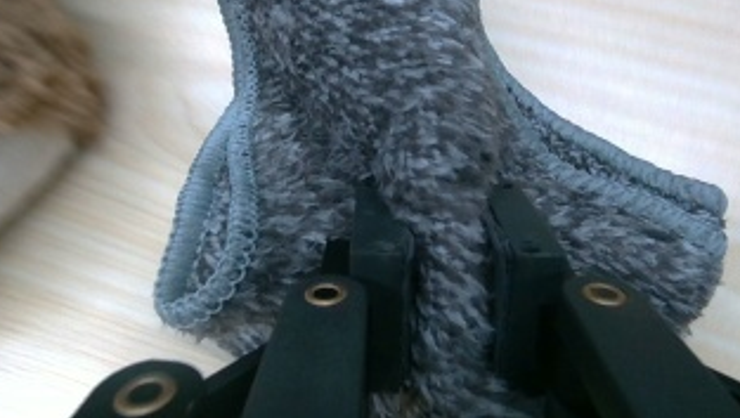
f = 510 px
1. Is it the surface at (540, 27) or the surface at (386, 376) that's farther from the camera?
surface at (540, 27)
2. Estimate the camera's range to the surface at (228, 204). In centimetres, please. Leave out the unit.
11.5
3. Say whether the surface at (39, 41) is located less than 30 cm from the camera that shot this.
yes
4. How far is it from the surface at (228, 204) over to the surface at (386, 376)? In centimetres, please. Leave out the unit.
5.5
